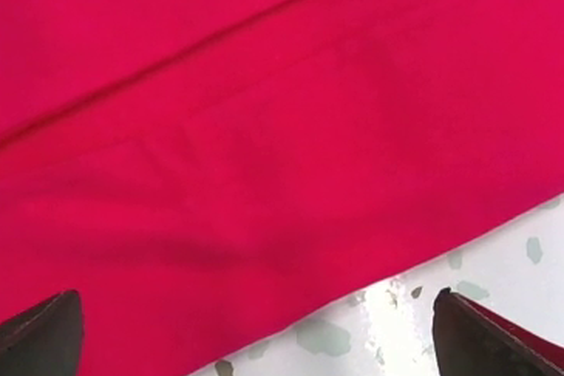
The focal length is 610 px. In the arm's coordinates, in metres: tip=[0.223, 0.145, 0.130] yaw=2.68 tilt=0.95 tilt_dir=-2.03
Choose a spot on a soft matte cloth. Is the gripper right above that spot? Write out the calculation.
Soft matte cloth: at (209, 93)
Spot straight below the gripper: (259, 295)
Gap right in the picture: about -0.022 m
Gap up in the picture: about 0.089 m
Picture right, in the arm's axes = (cos(yaw), sin(yaw)) = (cos(2.68), sin(2.68)) = (-0.895, 0.445)
Picture up, in the arm's axes = (-sin(yaw), cos(yaw)) = (-0.445, -0.895)
Move = gap right * picture right + gap up * picture up = -0.022 * (-0.895, 0.445) + 0.089 * (-0.445, -0.895) = (-0.020, -0.089) m
Goal = tip + move = (0.223, 0.145) + (-0.020, -0.089) = (0.203, 0.056) m
Length of the move = sqrt((-0.020)^2 + (-0.089)^2) = 0.091 m
Lined up (within 0.02 m)? 0.091 >= 0.02, so no
